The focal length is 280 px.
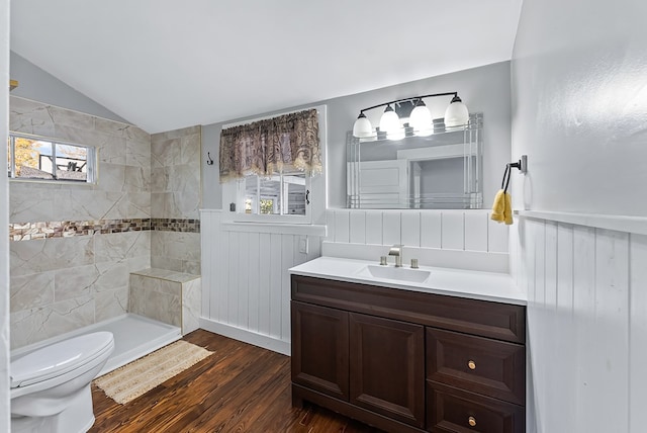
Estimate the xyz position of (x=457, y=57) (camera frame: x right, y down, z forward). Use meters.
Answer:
(0.81, -0.96, 1.69)

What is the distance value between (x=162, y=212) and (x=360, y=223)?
2.39m

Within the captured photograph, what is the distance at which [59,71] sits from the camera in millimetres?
2414

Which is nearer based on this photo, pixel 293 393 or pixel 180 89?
pixel 293 393

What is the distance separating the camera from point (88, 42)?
2059mm

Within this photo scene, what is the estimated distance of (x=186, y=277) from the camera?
2910 millimetres

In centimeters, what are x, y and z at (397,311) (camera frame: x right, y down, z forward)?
(39, 50, 147)

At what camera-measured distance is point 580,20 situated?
22.9 inches

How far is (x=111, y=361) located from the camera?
221 centimetres

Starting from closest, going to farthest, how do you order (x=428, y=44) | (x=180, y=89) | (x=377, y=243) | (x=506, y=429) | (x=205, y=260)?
(x=506, y=429)
(x=428, y=44)
(x=377, y=243)
(x=180, y=89)
(x=205, y=260)

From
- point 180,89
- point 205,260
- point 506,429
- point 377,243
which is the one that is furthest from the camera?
point 205,260

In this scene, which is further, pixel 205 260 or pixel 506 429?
pixel 205 260

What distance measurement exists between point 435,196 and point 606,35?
4.70 ft

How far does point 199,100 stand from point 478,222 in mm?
2446

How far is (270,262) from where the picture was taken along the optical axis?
2.46 metres

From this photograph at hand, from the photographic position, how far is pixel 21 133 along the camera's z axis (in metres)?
2.30

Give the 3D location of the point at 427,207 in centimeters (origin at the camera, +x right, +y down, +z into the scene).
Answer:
(70, -6, 189)

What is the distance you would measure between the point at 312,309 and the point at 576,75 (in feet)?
5.04

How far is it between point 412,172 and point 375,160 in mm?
282

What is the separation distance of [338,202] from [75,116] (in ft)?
8.56

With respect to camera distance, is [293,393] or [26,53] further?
[26,53]

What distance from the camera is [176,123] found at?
2928 millimetres

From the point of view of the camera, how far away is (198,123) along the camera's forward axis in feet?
9.39
